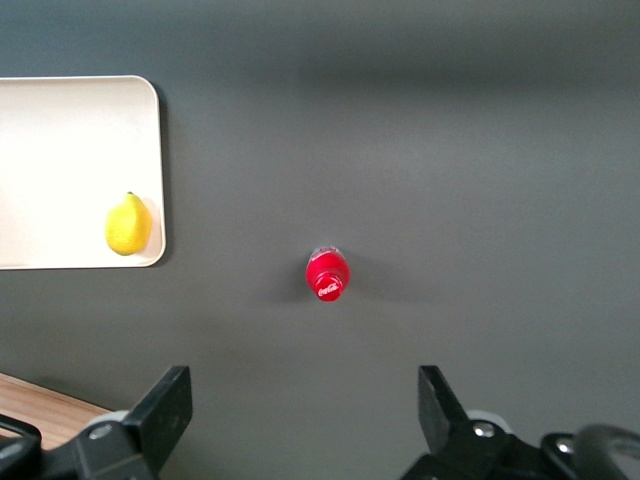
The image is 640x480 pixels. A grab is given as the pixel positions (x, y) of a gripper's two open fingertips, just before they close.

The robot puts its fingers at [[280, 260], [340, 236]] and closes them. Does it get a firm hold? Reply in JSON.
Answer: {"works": false, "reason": "misses"}

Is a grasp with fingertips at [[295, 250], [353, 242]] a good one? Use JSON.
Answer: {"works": false, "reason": "misses"}

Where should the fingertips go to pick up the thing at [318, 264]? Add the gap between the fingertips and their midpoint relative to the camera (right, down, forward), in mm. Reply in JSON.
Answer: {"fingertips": [[299, 281], [356, 273]], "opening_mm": 62, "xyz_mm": [4, 40, 412]}

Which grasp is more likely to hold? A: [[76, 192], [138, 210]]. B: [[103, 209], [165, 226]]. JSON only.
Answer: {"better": "B", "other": "finger_hits_object"}

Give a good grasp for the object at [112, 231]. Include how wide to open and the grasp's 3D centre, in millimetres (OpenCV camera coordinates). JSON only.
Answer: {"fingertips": [[115, 198], [147, 253]], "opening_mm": 88, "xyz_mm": [-270, -20, 537]}

